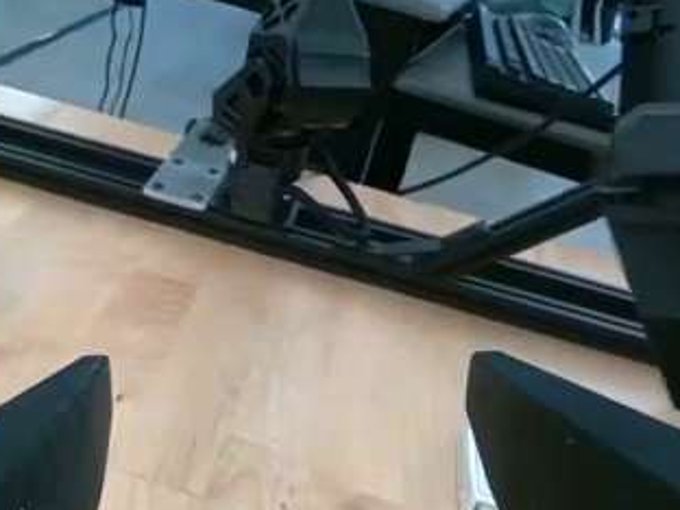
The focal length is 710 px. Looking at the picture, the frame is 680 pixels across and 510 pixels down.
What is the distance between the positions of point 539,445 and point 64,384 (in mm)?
60

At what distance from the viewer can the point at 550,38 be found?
1.06 meters

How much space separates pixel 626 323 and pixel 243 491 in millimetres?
341

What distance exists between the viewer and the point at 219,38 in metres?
3.89

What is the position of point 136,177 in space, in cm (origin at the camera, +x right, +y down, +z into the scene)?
(-16.3, -6.2, 54.5)

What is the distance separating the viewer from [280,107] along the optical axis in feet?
1.57

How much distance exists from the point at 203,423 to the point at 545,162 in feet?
1.85

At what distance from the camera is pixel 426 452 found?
1.298 ft

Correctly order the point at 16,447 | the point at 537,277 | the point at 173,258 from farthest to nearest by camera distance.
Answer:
the point at 537,277 → the point at 173,258 → the point at 16,447

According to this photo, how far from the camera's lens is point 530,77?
806mm

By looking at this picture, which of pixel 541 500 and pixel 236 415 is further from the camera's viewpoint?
pixel 236 415

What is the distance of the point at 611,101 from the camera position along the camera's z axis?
0.79 metres

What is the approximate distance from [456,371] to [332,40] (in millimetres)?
230

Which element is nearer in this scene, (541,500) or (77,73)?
(541,500)

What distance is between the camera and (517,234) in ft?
1.68

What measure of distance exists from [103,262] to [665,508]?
43.1 centimetres

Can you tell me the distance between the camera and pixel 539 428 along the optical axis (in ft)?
0.30

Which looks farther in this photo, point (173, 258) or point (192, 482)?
point (173, 258)

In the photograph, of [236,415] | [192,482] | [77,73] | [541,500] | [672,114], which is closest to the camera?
[541,500]

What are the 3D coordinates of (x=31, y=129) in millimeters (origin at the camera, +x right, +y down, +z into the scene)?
(-256, -104, 552)

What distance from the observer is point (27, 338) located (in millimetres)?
374

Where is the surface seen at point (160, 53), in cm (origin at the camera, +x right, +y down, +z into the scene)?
(-91.2, -102.2, 347.1)

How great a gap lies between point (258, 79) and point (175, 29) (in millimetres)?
3707
